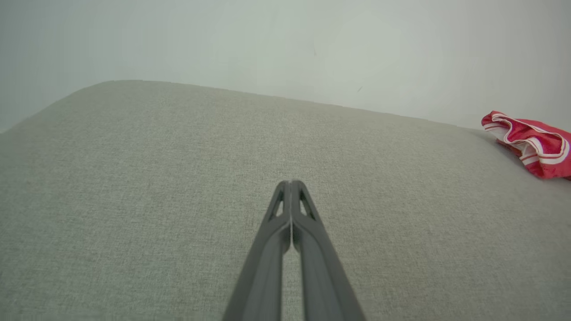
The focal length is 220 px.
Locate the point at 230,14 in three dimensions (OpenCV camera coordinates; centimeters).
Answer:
(-12.5, -33.0, 51.6)

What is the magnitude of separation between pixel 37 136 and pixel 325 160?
0.343 meters

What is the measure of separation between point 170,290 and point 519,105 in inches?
41.28

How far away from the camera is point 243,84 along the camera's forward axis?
0.611 metres

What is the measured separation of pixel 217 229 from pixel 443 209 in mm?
234

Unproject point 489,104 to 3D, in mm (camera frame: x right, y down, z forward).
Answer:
(666, -158, 684)

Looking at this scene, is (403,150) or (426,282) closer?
(426,282)

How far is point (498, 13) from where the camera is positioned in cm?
52.9

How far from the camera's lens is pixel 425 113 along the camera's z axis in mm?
692

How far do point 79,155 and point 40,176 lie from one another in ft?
0.119

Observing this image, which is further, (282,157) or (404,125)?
(404,125)

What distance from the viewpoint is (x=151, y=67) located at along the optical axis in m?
0.580

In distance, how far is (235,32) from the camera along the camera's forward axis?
1.766ft

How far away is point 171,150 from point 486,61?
835 millimetres

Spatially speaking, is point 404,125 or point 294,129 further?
point 404,125

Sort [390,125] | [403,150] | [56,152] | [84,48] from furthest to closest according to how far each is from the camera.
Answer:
[84,48] → [390,125] → [403,150] → [56,152]

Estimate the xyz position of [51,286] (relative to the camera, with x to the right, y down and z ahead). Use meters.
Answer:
(-0.146, 0.083, 0.128)

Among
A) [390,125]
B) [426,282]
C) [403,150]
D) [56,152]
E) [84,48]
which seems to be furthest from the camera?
[84,48]

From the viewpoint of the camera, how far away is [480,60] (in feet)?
1.971

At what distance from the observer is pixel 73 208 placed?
0.172 m

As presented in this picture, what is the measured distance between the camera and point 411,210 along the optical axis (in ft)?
0.740

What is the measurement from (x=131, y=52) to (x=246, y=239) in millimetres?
623

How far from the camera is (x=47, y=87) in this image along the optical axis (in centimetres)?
60.2
